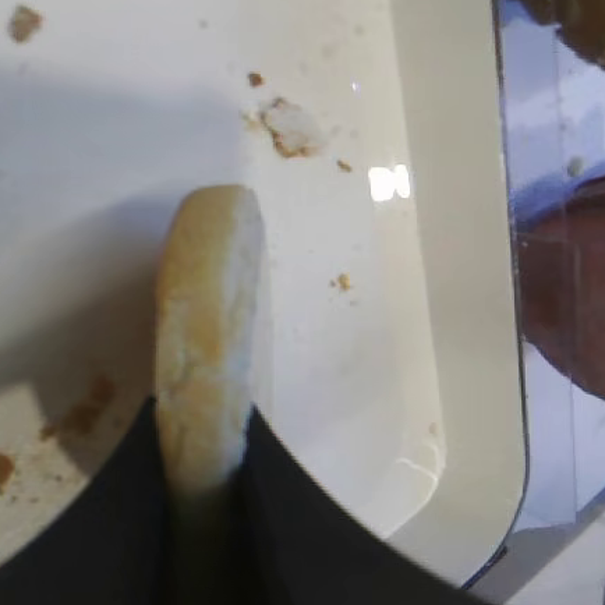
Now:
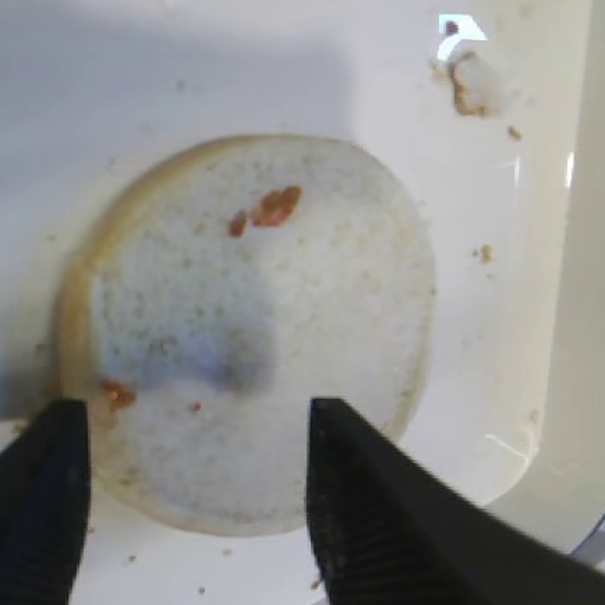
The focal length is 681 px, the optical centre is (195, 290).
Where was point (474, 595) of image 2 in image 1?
on the gripper
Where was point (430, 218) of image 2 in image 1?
[276, 258]
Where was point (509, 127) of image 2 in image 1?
[337, 161]
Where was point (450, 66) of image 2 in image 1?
[261, 115]
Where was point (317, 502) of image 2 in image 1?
on the gripper
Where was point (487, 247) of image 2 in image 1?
[343, 276]
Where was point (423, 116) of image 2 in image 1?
[245, 164]
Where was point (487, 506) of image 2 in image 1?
[406, 527]
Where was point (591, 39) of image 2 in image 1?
[401, 68]
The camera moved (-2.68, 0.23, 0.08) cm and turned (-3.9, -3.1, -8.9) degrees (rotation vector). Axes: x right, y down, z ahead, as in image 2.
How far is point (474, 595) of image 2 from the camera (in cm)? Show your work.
Match in image 1: it moves with the camera, so can't triangulate
Estimated depth ≈ 6.1 cm
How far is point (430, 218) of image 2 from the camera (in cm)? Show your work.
Match in image 1: (276, 258)
Lens distortion: small
With the camera's turn undone = (276, 258) rotated by (3.9, 3.1, 8.9) degrees = (322, 227)
Parallax in x = 322 − 430 = -108 px
Pixels from centre = 322 − 195 = 127 px
Depth = (focal length × move right − pixels from centre × move ahead) ÷ parallax = (681 × (-2.68) − 127 × 0.08) ÷ (-108) = (-1825.08 − 10.16) ÷ (-108) = -1835.24 ÷ (-108) = 17.0 cm
